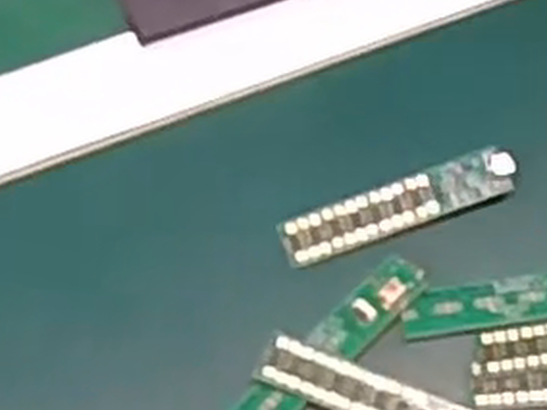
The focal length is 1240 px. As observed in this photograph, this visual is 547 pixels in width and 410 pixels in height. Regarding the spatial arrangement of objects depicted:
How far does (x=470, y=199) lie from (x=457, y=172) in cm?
1.0

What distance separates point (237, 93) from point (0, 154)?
0.09 metres

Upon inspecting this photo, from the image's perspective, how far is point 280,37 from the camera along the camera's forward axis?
46.0cm

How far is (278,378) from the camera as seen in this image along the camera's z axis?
40.4 cm

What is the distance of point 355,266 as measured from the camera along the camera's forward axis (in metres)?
0.42

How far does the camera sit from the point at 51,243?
431 mm

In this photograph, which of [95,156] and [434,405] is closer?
[434,405]

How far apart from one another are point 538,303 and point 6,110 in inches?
7.89

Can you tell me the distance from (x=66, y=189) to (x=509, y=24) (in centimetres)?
17.2

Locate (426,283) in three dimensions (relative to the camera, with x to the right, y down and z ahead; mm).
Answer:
(51, 27, 414)

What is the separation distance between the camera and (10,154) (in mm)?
444

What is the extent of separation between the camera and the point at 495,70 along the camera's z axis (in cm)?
45.0

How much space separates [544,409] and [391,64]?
140 mm

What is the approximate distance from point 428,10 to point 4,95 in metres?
0.16

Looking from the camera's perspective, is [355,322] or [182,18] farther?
[182,18]

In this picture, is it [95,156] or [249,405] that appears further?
[95,156]

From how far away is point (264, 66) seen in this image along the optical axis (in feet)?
1.50

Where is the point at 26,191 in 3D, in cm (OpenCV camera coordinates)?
(-8.5, -0.5, 43.9)

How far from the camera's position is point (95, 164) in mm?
445

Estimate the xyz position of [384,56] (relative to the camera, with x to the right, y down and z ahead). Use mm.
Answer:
(41, -55, 459)

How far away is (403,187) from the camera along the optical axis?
427mm
